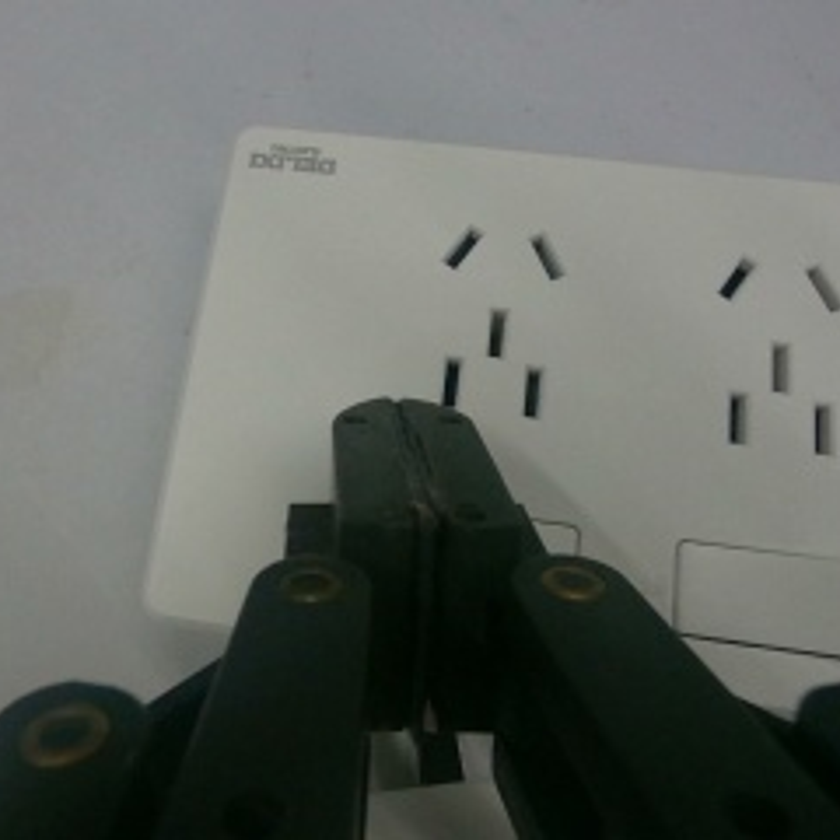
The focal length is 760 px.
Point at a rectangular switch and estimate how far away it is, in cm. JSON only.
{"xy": [782, 596], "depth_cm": 11.1}
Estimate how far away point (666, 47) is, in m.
0.162
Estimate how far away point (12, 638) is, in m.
0.141
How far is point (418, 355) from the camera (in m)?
0.123
